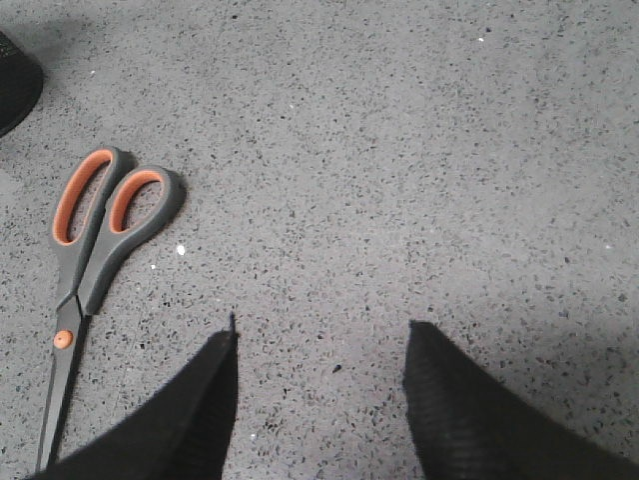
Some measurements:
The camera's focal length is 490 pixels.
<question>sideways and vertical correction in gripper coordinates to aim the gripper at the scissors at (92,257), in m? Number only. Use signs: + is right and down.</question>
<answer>-0.129, 0.042</answer>
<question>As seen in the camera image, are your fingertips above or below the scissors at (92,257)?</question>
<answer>below</answer>
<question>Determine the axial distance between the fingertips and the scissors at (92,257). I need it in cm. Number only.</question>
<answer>15.9</answer>
